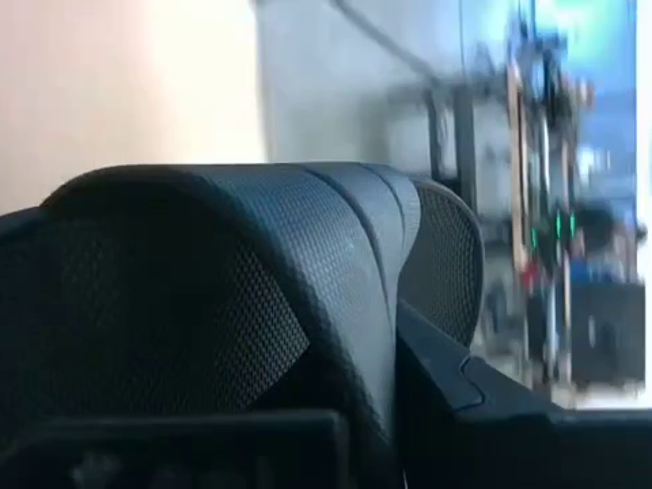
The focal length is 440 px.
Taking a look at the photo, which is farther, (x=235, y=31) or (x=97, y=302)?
(x=235, y=31)

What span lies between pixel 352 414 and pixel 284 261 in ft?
0.078

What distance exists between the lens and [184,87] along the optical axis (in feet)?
1.439

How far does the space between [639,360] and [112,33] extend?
2.744 metres

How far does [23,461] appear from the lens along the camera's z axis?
36 millimetres

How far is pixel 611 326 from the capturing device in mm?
2294

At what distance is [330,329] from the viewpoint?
0.067 meters

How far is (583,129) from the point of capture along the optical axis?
8.061ft

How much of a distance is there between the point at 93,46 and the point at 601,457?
0.423 m

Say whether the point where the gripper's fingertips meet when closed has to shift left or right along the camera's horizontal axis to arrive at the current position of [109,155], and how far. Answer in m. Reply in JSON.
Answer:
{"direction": "left", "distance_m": 0.193}

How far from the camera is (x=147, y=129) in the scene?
0.403m

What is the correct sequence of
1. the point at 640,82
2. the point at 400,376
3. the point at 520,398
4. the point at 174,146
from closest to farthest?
1. the point at 520,398
2. the point at 400,376
3. the point at 174,146
4. the point at 640,82

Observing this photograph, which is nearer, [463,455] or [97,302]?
[463,455]

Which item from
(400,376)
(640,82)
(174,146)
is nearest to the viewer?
(400,376)

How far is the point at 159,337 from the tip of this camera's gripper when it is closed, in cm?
5.3

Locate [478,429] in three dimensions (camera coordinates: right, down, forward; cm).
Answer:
(1.8, 2.1, 5.0)

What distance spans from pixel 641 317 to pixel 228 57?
2.547 m

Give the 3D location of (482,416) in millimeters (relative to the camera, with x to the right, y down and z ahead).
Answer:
(20, 22, 54)

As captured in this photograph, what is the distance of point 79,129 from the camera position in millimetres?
349

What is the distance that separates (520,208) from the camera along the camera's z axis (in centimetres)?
264.8

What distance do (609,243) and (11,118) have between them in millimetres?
2793

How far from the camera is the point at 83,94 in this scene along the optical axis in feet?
1.158

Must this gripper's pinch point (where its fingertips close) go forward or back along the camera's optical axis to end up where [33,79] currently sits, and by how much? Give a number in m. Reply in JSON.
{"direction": "forward", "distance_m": 0.212}

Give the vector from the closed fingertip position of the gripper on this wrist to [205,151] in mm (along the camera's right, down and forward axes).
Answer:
(-139, -115, 354)

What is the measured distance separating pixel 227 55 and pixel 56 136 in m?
0.222

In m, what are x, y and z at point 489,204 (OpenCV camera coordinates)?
(1.032, -0.252, 2.744)

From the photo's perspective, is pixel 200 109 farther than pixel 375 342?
Yes
